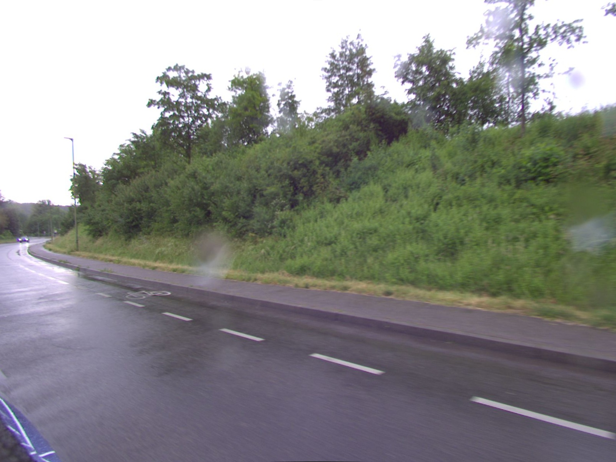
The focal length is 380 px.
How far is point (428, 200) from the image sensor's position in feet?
37.1

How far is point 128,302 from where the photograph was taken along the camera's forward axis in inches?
928

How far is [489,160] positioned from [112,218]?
2391 cm

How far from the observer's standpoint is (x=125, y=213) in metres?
23.4

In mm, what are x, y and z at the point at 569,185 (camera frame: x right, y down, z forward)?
(6638, -1128, 9543)

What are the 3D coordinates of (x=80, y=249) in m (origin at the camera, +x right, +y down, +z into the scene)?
(-16.74, 1.32, 28.84)

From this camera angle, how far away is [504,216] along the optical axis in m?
9.11

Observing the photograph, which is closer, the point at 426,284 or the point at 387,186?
the point at 426,284

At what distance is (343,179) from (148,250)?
11.1m

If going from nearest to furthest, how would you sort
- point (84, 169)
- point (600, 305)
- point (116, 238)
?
point (600, 305) < point (116, 238) < point (84, 169)

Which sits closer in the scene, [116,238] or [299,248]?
[299,248]

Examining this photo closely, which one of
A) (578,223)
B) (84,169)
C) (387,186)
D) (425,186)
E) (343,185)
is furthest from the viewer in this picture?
(84,169)

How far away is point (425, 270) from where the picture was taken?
8.57 m

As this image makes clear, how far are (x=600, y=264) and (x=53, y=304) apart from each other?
442 inches

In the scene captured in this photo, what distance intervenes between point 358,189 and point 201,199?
7.40 m

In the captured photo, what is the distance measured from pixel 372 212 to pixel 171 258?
9.64 metres

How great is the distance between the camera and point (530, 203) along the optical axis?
9.36 meters

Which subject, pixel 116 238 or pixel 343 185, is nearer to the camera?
pixel 343 185

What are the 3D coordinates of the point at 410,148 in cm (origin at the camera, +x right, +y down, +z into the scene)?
(435, -338, 1603)

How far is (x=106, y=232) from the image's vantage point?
29.0 metres

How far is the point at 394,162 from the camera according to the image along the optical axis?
15.4 meters

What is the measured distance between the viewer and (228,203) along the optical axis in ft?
52.8

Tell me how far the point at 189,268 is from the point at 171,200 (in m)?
9.38
